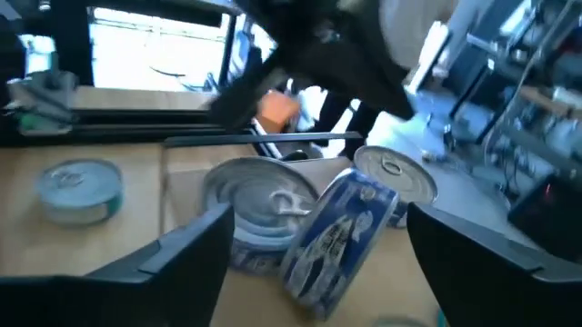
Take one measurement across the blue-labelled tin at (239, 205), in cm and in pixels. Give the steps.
Real size ≈ 6.9 cm
Edge pixels: (202, 185), (295, 235)
Apparent size = √((295 − 202)² + (235 − 185)²) = 106 px
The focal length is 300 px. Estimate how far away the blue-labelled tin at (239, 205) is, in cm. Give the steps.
Distance = focal length × real size ÷ apparent size = 300 × 6.9 ÷ 106 = 19.5 cm
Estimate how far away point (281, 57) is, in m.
0.18
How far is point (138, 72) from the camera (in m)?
2.36
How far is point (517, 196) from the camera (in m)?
2.56
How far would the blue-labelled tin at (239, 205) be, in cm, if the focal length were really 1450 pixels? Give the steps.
Distance = focal length × real size ÷ apparent size = 1450 × 6.9 ÷ 106 = 94.4 cm
